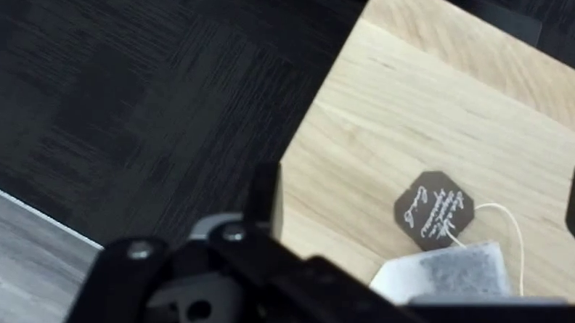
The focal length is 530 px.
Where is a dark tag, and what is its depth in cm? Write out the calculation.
Position in the image: (434, 210)
Endpoints: (410, 236), (458, 185)
Apparent span = √((458 - 410)² + (236 - 185)²) = 70 px
Physical span ≈ 2.9 cm
Depth = focal length × physical span / apparent span = 530 × 2.9 / 70 = 22.0 cm
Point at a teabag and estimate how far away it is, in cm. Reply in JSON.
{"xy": [462, 270], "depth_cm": 20.6}
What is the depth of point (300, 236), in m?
0.22
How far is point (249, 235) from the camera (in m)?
0.11
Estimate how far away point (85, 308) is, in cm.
9.0
